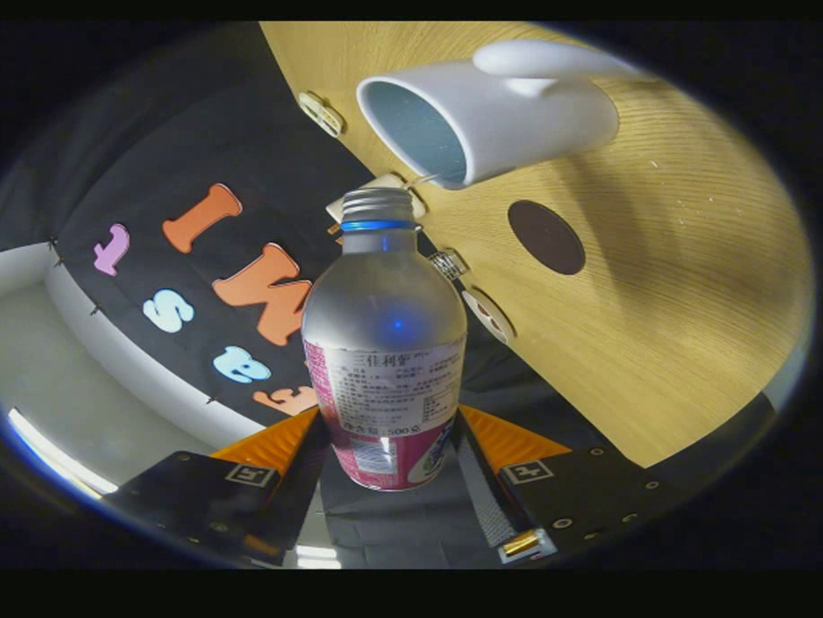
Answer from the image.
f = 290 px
The bottle less wide than 0.1 metres? Answer yes or no. yes
